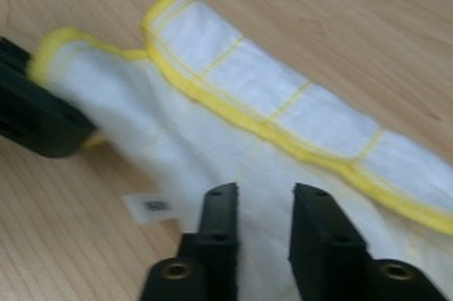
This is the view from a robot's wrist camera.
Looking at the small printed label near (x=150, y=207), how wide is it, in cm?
1.3 cm

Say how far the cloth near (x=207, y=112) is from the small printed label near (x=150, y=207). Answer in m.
0.057 m

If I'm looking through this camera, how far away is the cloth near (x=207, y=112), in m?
0.187 m

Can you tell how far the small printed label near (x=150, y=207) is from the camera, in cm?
17.1 cm

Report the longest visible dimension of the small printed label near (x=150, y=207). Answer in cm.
2.1 cm

